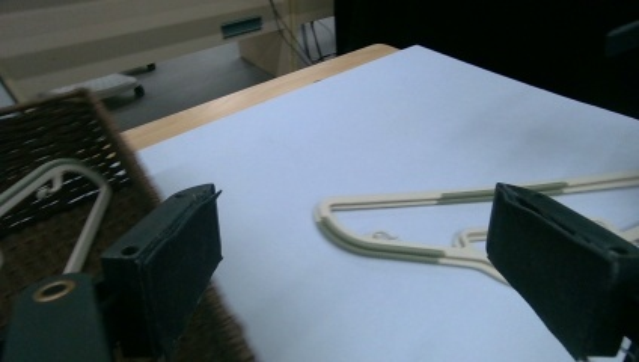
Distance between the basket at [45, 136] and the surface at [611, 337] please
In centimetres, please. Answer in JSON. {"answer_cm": 40.0}
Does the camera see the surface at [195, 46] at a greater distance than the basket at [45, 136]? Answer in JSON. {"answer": true}
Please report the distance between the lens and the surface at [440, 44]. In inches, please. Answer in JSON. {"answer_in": 45.2}
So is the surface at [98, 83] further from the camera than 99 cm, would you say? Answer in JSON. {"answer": true}
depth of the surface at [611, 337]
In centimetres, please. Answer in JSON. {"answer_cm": 6.3}
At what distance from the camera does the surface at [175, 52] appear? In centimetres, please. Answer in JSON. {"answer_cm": 140.2}
